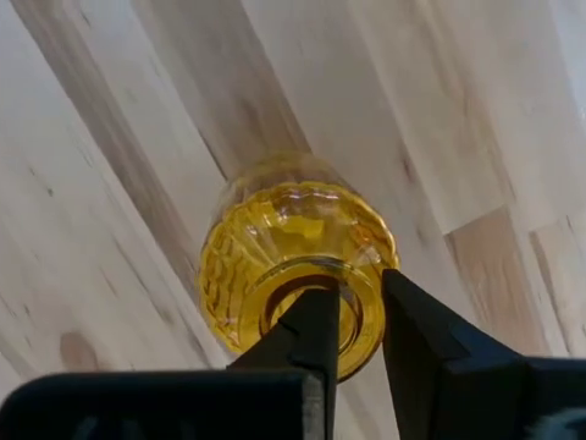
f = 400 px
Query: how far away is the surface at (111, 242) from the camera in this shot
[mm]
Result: 200
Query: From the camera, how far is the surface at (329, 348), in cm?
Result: 6.7
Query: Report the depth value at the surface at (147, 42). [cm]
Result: 18.1
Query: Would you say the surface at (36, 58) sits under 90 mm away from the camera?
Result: No.
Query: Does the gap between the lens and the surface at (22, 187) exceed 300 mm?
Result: No.
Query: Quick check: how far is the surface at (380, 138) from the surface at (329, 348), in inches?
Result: 5.8
